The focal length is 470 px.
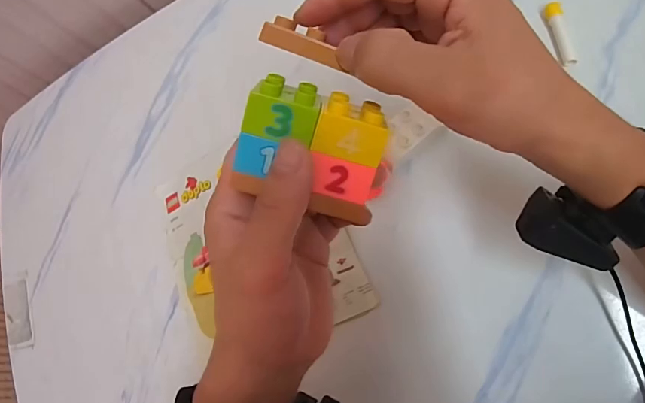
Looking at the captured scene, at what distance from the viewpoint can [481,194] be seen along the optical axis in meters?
0.35

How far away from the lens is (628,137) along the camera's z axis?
178 mm

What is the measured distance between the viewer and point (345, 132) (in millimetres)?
201

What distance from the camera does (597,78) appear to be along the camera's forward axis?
0.34m

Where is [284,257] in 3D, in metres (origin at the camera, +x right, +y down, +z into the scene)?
(-0.017, 0.025, 0.200)

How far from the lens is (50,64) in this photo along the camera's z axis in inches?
24.68

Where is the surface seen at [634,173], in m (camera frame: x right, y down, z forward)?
(0.144, -0.010, 0.179)

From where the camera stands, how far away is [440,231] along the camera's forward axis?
36.2cm

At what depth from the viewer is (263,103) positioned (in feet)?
0.64

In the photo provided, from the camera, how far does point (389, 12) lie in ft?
0.74

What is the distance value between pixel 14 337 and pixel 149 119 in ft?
1.20

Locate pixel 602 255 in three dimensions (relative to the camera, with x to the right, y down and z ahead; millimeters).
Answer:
(167, 36, 241)

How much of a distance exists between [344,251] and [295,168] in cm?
20.4

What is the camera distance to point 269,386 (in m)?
0.23
